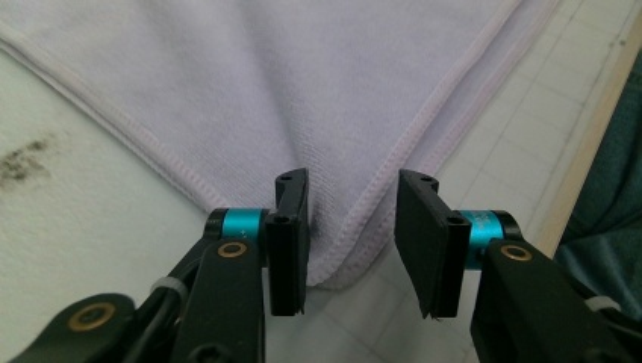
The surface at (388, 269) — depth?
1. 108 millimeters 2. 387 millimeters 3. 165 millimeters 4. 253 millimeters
1. 108 millimeters
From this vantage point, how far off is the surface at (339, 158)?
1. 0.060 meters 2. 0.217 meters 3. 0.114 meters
3. 0.114 meters
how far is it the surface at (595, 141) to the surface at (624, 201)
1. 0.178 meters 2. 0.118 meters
1. 0.178 meters
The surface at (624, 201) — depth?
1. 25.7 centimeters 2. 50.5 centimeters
1. 25.7 centimeters
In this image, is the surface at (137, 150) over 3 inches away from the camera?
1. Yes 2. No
1. Yes
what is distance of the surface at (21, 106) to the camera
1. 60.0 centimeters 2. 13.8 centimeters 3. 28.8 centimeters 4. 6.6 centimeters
2. 13.8 centimeters
